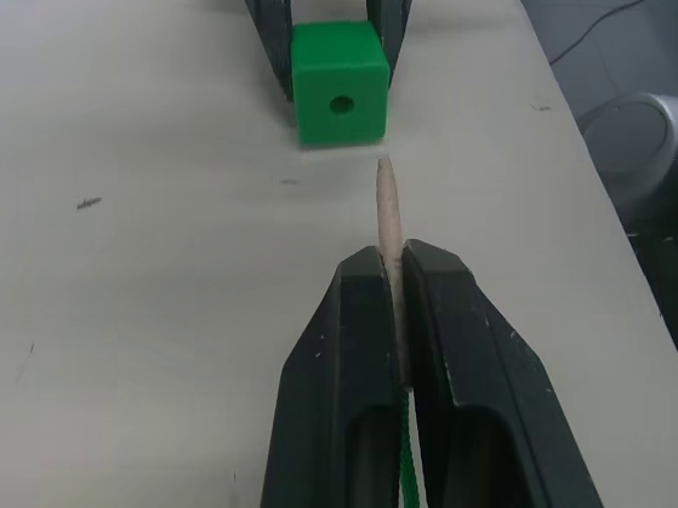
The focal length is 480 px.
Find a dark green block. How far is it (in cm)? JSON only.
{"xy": [341, 72], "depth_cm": 14.0}
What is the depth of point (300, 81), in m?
0.141
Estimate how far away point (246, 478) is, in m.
0.106
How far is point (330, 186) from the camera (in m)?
0.154
